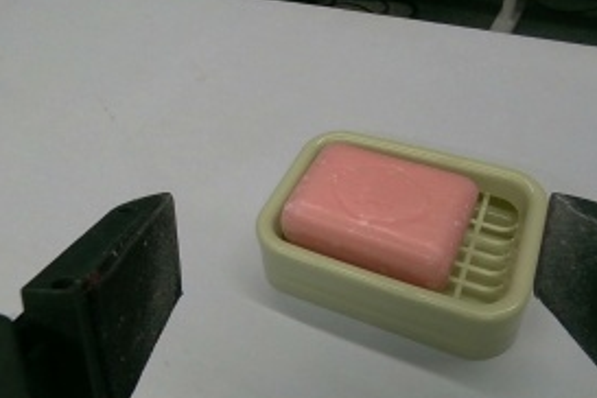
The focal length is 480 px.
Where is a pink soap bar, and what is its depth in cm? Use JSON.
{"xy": [379, 208], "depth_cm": 20.3}
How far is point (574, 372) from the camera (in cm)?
19.4
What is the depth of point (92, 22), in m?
0.43
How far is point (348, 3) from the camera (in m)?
1.69
